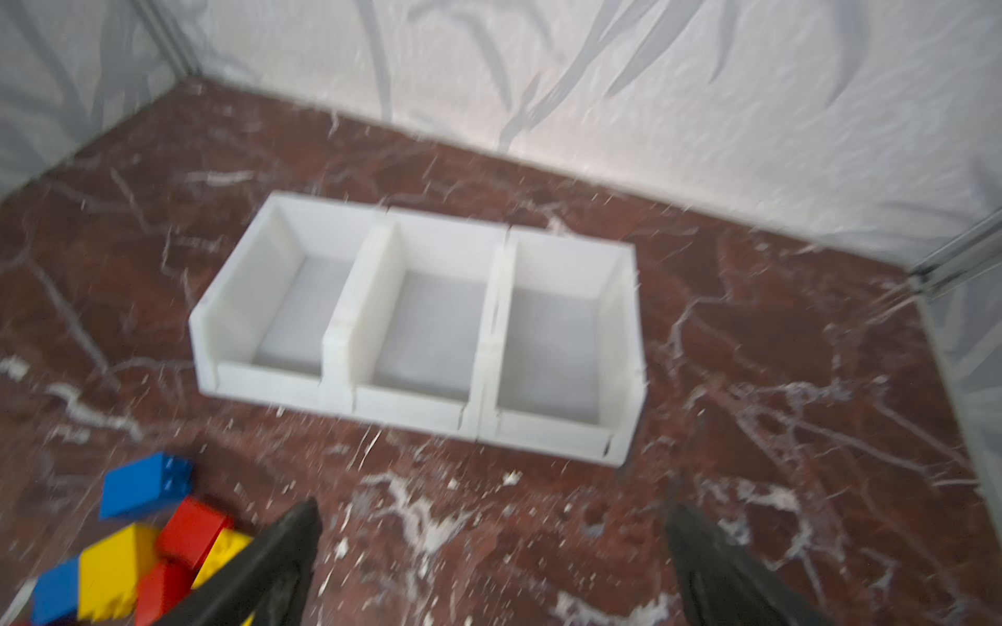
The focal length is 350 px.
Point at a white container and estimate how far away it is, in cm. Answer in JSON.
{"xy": [415, 320], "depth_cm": 37.5}
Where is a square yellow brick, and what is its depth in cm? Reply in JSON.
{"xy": [120, 559], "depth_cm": 24.4}
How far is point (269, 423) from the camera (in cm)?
32.2
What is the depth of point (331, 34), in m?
0.520
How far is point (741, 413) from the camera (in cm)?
34.2
